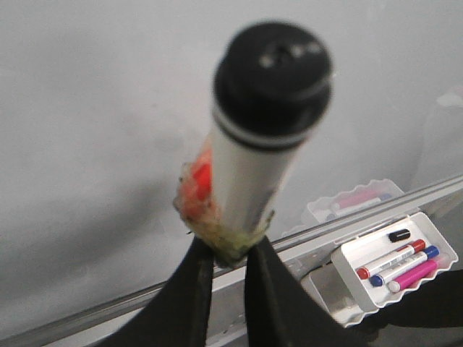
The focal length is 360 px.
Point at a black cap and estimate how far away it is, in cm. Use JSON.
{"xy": [272, 81], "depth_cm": 5.7}
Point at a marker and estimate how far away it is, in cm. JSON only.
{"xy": [375, 267], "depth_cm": 48.1}
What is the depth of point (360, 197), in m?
0.296
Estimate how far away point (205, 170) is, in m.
0.102
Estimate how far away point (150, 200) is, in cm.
14.5
